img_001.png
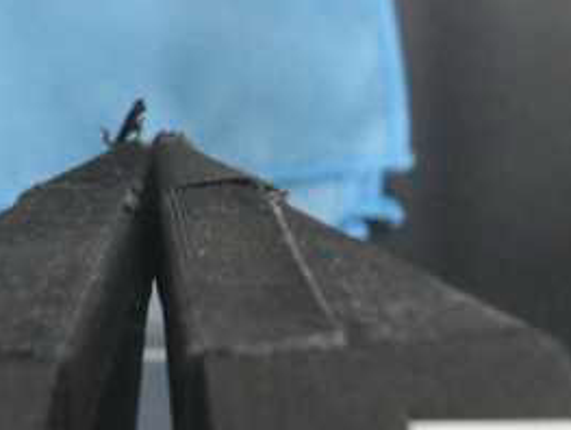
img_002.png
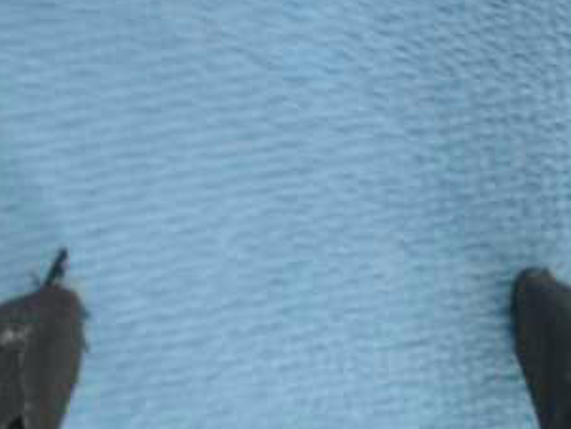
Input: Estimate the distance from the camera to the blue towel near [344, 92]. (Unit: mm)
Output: ~140 mm
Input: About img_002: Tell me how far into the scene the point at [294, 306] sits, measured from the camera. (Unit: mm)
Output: ~147 mm
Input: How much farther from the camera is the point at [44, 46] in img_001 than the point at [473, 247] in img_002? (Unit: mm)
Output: 241 mm
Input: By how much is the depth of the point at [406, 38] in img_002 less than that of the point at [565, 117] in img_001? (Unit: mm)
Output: 262 mm
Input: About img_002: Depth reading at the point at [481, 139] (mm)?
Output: ~140 mm
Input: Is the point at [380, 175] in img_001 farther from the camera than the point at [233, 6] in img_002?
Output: yes
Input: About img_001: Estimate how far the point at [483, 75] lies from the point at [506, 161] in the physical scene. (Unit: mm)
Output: ~26 mm
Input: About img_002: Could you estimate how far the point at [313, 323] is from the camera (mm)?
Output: ~147 mm
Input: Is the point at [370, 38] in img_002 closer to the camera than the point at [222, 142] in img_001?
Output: yes
